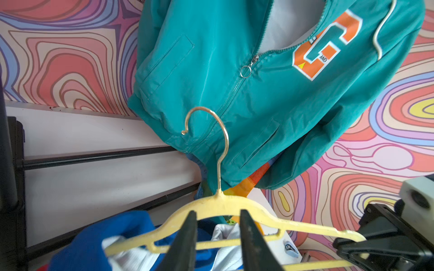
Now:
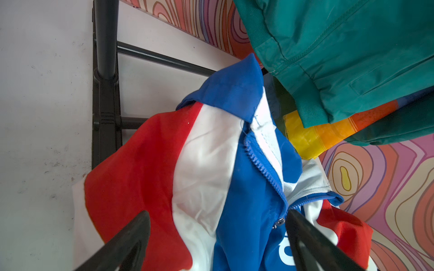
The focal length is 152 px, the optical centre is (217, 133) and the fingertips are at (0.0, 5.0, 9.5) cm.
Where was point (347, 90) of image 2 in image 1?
[231, 166]
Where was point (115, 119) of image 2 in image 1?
[18, 255]
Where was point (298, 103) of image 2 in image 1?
[208, 174]
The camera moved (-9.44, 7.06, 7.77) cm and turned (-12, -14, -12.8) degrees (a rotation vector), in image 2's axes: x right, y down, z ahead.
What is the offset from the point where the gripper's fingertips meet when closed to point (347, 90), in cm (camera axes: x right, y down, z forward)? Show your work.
Match in image 1: (231, 166)
Lens distortion: small
Corrected for the turn = (231, 166) rotated by (12, 14, 12.8) degrees = (265, 141)
Parallax in x = 265 − 347 = -82 px
Pixels from centre = 265 − 217 = 48 px
Depth = (focal length × move right − pixels from centre × move ahead) / parallax = (152 × (-9.44) − 48 × 7.77) / (-82) = (-1434.88 − 372.96) / (-82) = -1807.84 / (-82) = 22.0 cm
Right of the camera ≈ 18.9 cm
Down from the camera ≈ -5.9 cm
From the fingertips = (right, down, depth) − fingertips = (18.9, -5.9, 22.0) − (0.0, 5.0, 9.5) = (18.9, -10.9, 12.5) cm
Between the fingers? no
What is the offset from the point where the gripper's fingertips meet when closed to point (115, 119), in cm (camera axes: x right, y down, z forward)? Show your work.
Match in image 1: (18, 255)
Lens distortion: small, but non-square pixels can throw off triangulation
Depth by eye ≈ 23.8 cm
Right of the camera ≈ -16.0 cm
Down from the camera ≈ -2.0 cm
From the fingertips = (right, down, depth) − fingertips = (-16.0, -2.0, 23.8) − (0.0, 5.0, 9.5) = (-16.0, -7.0, 14.3) cm
Between the fingers? no
